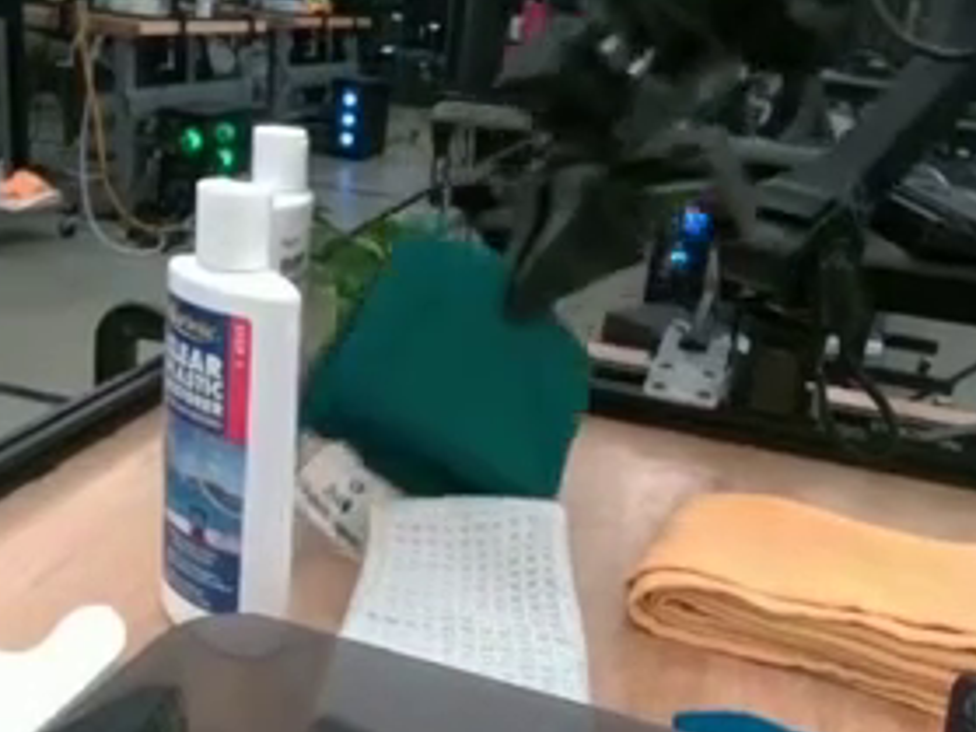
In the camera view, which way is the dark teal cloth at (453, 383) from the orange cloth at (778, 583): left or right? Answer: Left.
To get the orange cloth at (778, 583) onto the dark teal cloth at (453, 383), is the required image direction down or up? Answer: Up.
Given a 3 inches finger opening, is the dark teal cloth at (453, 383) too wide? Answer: Yep.
